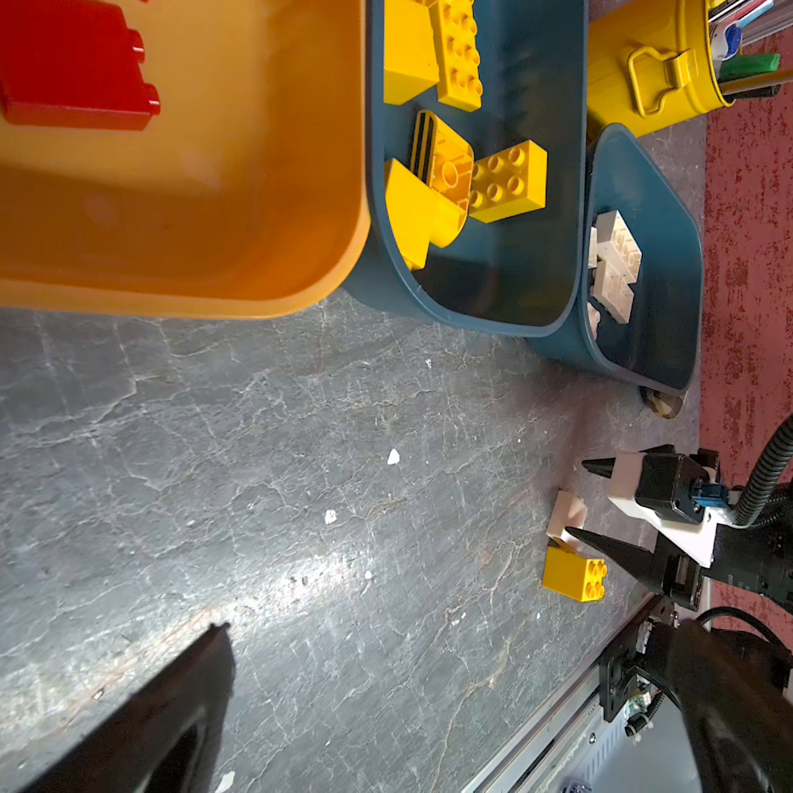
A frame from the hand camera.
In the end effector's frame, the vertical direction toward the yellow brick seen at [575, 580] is down.
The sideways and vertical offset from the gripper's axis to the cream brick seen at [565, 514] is 10 cm to the right and 17 cm down.
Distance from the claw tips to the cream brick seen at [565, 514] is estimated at 31 cm.
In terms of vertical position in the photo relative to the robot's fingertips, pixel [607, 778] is further down.
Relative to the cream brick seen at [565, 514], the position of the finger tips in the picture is lower.
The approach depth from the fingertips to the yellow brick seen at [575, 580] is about 20 cm.
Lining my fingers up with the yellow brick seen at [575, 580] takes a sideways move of 10 cm to the right.
